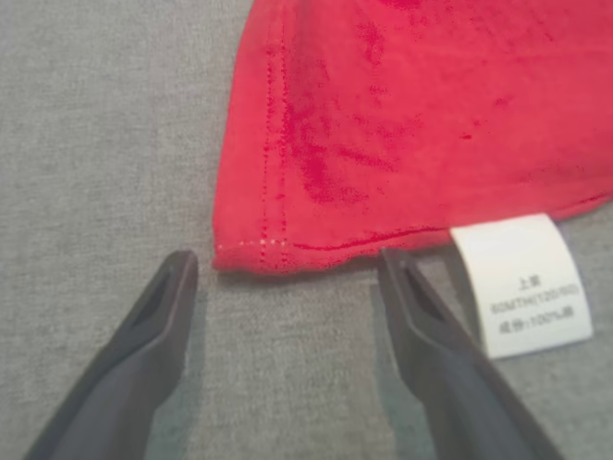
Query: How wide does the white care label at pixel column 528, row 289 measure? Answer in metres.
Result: That'd be about 0.024 m.
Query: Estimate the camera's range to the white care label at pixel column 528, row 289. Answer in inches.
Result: 4.2 in or so.
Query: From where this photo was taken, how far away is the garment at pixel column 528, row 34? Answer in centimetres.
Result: Its depth is about 13.6 cm.
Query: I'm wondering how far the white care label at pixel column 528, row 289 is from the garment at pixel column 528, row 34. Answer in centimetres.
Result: Looks like 7.8 cm.
